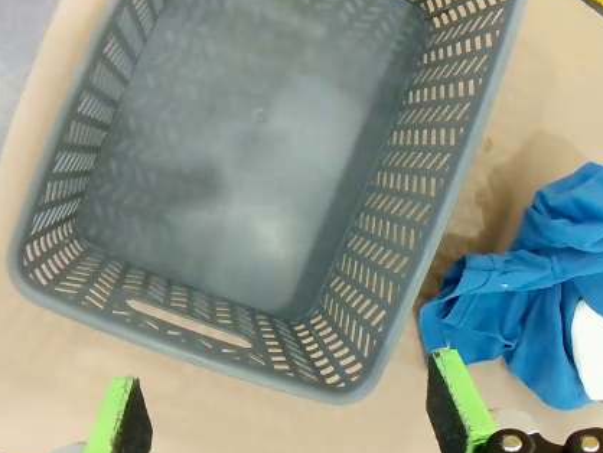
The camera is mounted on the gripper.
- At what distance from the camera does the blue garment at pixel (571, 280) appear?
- 38.4 cm
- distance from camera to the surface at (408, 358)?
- 44.8 cm
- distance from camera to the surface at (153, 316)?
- 30.7 cm
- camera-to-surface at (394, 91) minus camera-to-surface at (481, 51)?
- 9.2 cm
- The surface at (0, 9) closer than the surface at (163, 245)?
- no
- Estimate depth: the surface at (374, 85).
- 40.2 cm
